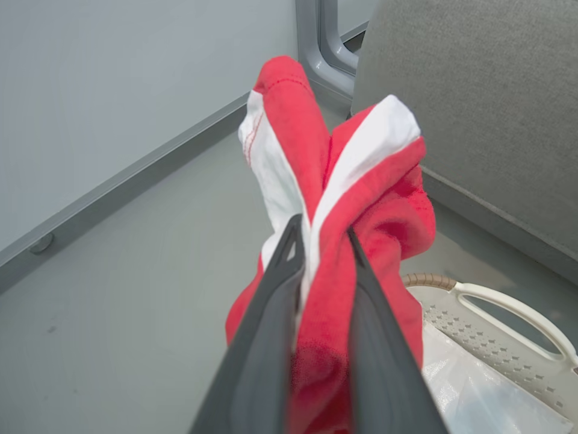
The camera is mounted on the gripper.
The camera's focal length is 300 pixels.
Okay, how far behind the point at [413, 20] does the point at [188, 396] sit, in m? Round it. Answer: about 0.08 m
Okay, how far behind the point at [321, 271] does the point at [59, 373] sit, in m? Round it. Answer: about 0.31 m
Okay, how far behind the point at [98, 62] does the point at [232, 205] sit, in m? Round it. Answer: about 0.16 m
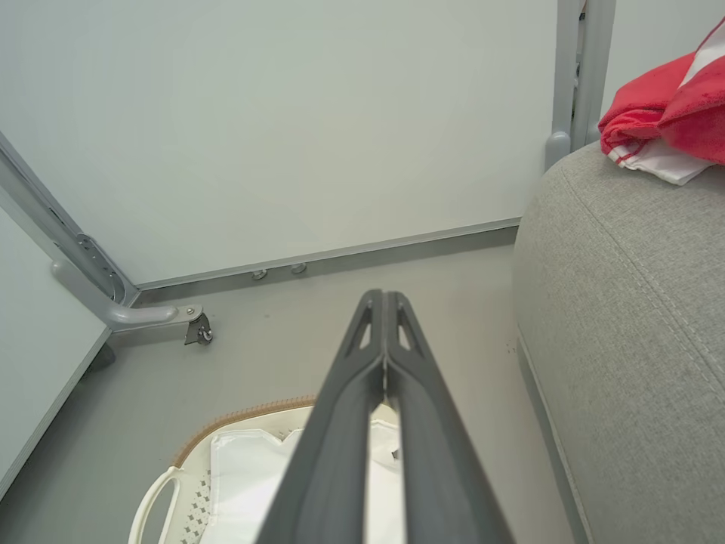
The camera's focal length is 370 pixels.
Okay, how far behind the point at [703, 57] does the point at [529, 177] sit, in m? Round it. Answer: about 0.43 m
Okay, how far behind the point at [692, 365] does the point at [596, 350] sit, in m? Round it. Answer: about 0.07 m
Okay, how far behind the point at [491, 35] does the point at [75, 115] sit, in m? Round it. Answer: about 0.10 m
